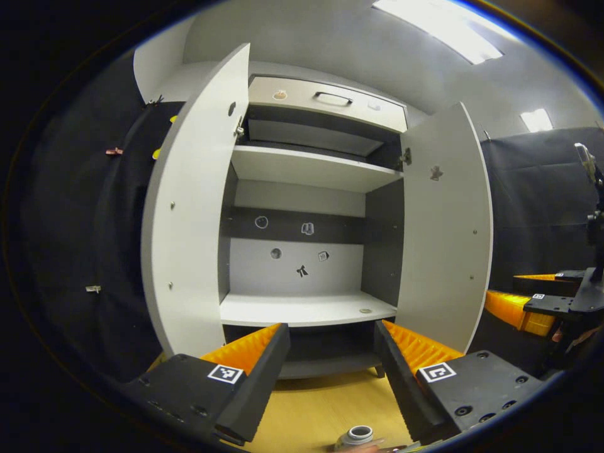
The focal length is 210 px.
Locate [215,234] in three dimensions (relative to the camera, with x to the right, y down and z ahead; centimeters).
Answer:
(-18.2, 1.9, 39.5)

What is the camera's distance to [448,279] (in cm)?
32.4

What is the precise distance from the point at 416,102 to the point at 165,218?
89.66 inches

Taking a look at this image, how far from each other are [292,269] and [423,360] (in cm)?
65.7

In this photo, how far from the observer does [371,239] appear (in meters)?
0.701

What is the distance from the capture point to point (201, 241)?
1.013 ft

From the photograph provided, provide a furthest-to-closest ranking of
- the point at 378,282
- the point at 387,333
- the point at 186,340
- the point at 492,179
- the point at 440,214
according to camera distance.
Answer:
the point at 492,179 > the point at 378,282 > the point at 440,214 > the point at 186,340 > the point at 387,333

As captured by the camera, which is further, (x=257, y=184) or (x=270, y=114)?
(x=257, y=184)

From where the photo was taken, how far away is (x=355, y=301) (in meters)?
0.591

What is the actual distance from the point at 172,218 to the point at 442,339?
54.8 centimetres

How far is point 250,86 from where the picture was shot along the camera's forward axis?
1.488 feet

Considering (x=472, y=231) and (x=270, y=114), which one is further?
(x=270, y=114)

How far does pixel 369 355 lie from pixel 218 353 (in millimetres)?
641

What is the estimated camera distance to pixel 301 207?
0.732 meters

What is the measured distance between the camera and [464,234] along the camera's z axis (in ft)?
0.981

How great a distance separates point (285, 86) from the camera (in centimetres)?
47.0

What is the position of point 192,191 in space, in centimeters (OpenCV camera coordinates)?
(-15.6, -5.5, 25.2)
